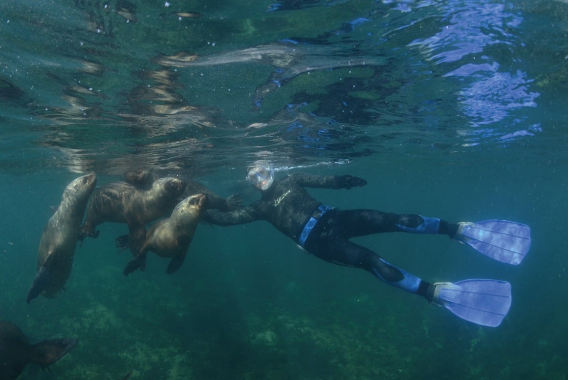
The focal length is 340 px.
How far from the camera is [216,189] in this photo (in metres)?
44.8

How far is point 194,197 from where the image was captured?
763 centimetres

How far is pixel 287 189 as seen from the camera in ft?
32.8

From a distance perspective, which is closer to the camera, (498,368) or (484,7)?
(484,7)

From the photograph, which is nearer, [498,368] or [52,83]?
[52,83]

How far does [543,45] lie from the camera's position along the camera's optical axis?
899 cm

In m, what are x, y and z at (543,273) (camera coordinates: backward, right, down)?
(-39.84, 30.87, 9.96)

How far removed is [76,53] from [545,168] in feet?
140

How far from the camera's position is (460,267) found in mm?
47031

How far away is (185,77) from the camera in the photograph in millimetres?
8969

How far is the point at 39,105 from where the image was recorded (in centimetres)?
1059

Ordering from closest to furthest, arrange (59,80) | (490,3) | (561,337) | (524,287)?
1. (490,3)
2. (59,80)
3. (561,337)
4. (524,287)

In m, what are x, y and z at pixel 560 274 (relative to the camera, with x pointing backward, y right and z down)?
(-41.66, 34.34, 10.54)

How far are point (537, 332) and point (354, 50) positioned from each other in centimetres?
1771

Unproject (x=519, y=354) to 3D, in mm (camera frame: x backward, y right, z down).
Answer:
(-14602, 10270, 7162)

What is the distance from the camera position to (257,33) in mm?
7309

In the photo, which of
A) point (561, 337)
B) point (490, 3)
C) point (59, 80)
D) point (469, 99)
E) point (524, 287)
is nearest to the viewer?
point (490, 3)

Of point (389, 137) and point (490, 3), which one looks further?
point (389, 137)

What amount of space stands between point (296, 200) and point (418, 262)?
132 ft

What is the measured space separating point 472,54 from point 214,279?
22869mm

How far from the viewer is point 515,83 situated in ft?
37.8

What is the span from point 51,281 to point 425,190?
67.8 m

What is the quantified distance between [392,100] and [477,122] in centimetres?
716
